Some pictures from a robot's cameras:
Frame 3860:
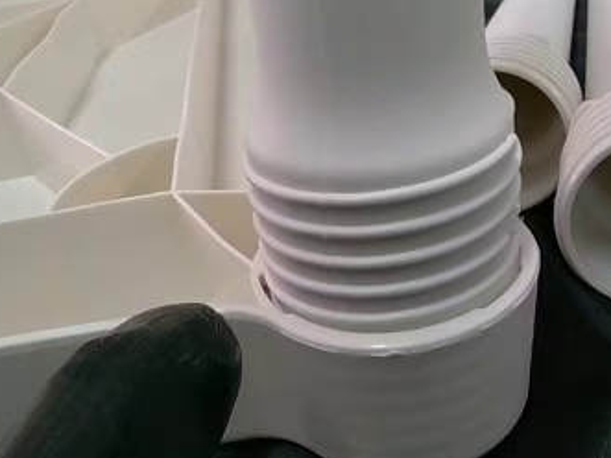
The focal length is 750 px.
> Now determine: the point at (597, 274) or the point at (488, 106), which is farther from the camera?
The point at (597, 274).
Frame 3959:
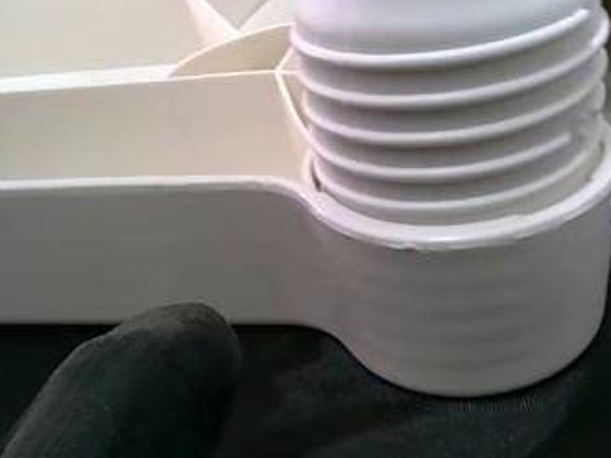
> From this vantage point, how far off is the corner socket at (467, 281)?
Around 111 mm.
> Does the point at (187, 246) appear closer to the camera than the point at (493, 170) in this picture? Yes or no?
No.
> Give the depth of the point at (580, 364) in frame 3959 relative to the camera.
Around 130 mm.
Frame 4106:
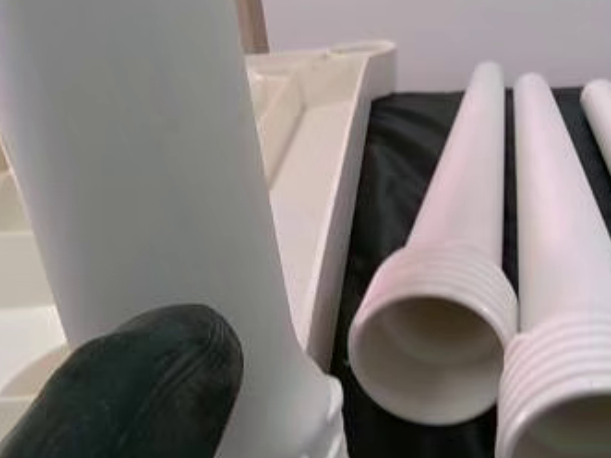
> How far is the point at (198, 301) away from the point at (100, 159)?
Around 24 mm.
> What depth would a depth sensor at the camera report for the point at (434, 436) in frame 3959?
Around 120 mm.
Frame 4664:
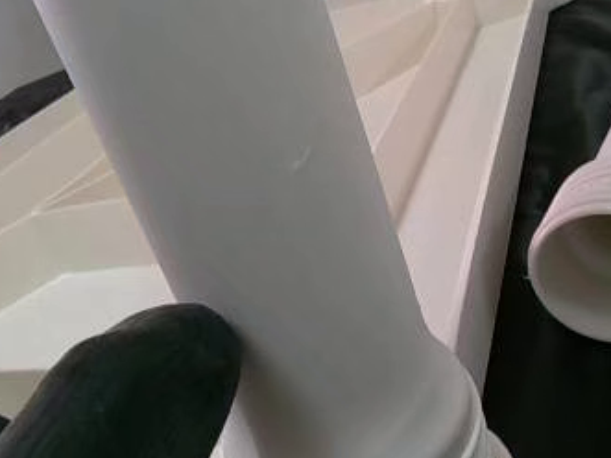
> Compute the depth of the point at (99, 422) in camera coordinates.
Around 68 mm.
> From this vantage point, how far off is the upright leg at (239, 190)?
Around 91 mm.
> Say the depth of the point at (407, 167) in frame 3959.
Around 105 mm.
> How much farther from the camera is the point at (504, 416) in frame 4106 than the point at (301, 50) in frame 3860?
68 mm.
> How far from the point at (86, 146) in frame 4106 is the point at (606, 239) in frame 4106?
Around 214 mm.
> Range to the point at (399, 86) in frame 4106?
Around 646 mm.
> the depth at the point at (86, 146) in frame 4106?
Around 103 mm.
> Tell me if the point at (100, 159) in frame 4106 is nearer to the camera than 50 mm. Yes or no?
No.
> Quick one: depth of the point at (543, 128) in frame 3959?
Around 101 mm.
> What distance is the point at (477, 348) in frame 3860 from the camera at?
Around 123 mm.
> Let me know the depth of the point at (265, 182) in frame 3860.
Around 116 mm.
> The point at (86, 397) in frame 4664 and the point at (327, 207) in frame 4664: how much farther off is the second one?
Around 25 mm.
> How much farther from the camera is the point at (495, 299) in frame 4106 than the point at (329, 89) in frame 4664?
120 mm.
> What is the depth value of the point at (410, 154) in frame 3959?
Around 104 mm.
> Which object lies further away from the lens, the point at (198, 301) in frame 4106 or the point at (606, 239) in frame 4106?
The point at (606, 239) in frame 4106.
